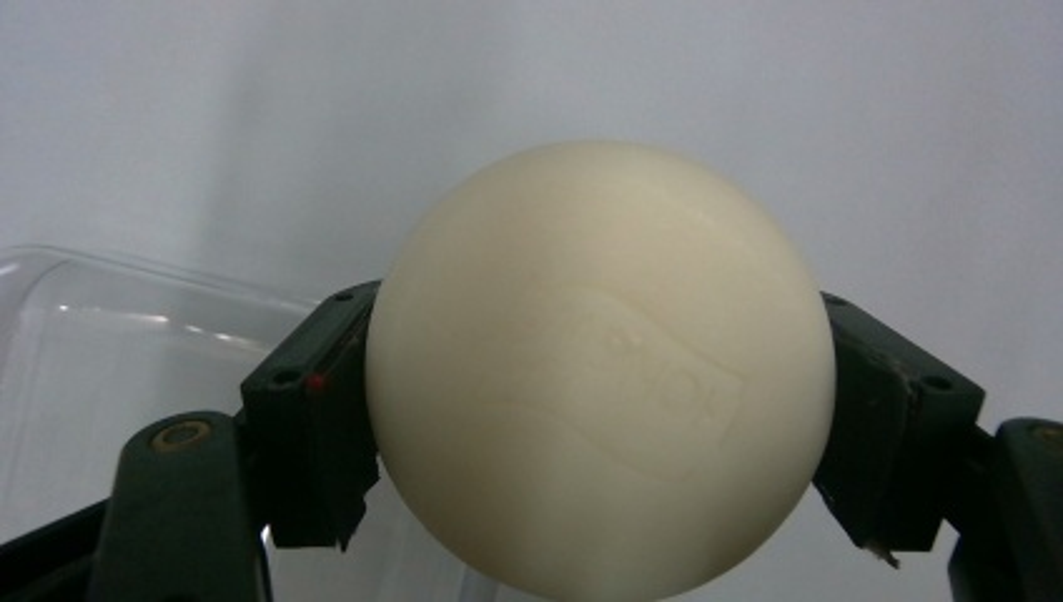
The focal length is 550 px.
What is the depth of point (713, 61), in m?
0.143
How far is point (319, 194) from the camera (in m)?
0.146
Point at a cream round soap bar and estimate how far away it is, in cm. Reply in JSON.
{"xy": [600, 364], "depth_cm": 6.8}
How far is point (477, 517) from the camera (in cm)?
7.2
